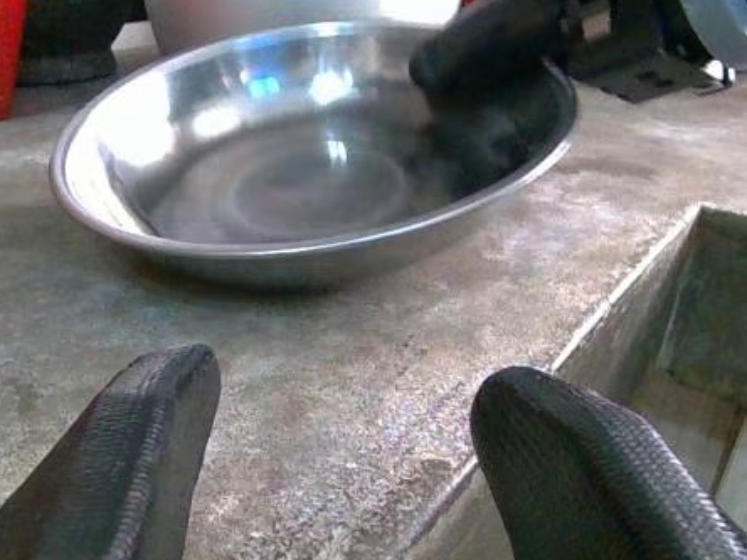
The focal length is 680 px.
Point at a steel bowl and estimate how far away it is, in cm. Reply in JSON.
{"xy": [275, 158], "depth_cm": 26.6}
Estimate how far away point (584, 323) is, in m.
0.18
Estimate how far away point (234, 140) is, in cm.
27.0
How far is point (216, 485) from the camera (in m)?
0.13
